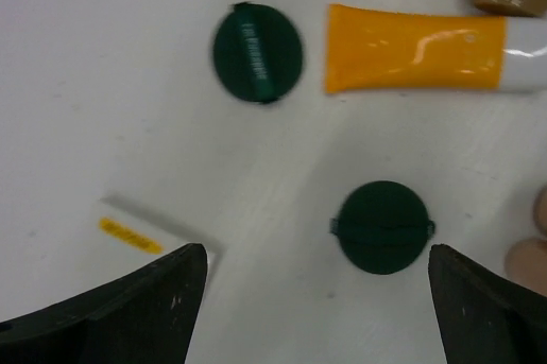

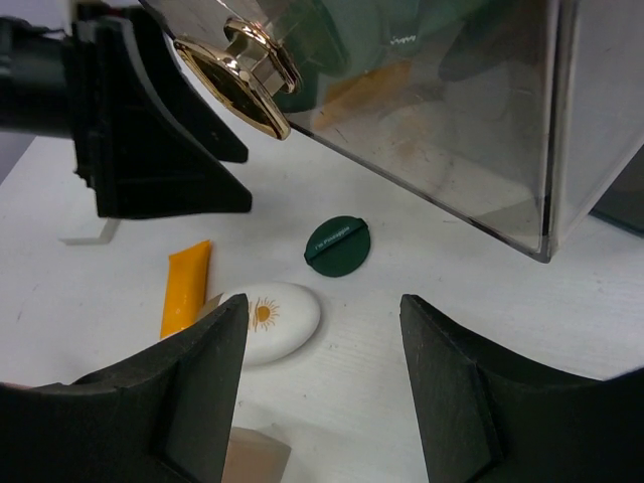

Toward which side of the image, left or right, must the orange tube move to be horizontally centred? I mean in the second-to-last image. left
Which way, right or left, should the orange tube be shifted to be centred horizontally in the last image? right
